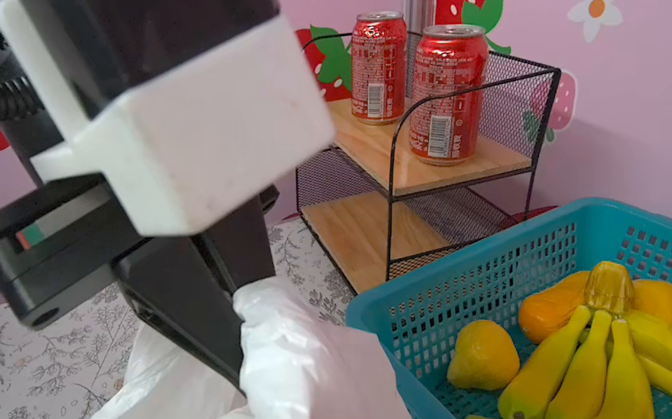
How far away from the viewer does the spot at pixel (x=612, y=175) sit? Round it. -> The z-distance from the camera to the spot at pixel (x=612, y=175) is 0.57 meters.
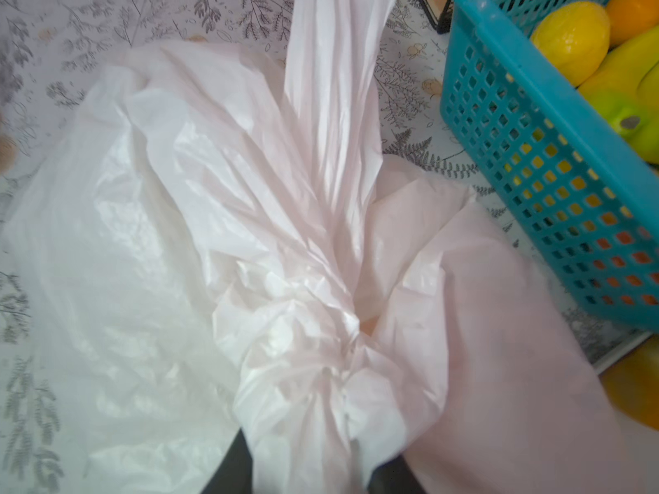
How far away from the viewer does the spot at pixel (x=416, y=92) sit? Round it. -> The z-distance from the camera to the spot at pixel (x=416, y=92) is 0.26 meters.
